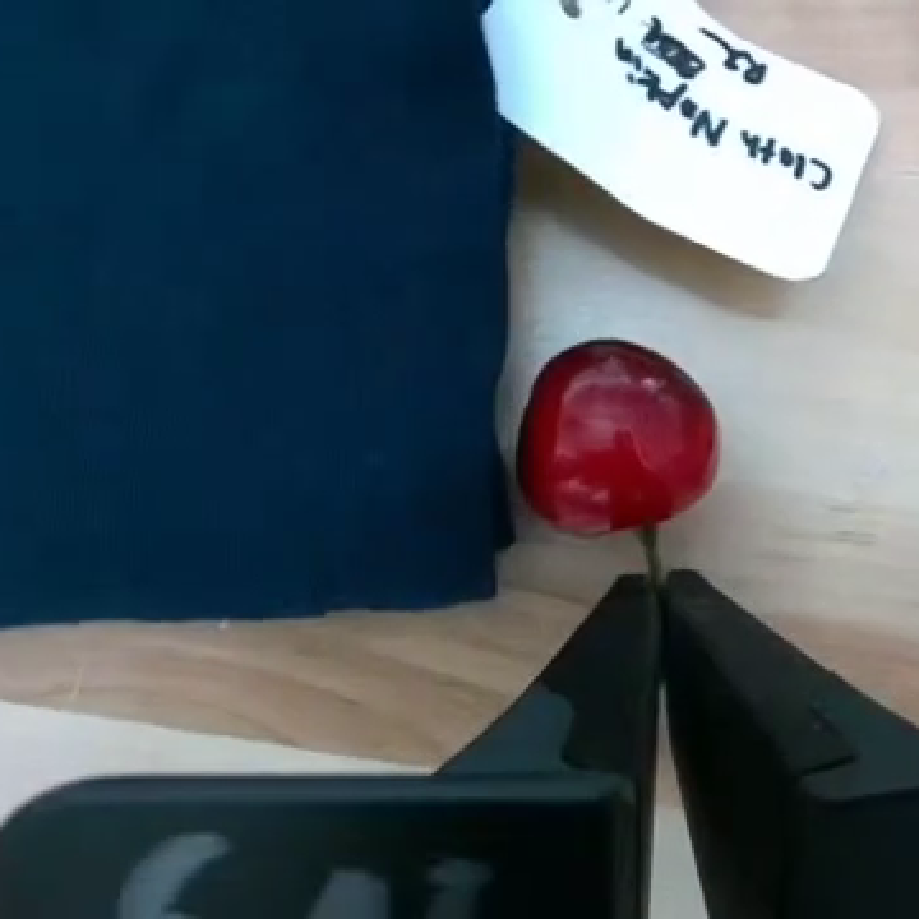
the red cherry seen at column 616, row 435 width, estimated: 24mm
line length the white label seen at column 718, row 136 to the navy cloth seen at column 128, row 213: 72mm
camera range to the navy cloth: 99mm
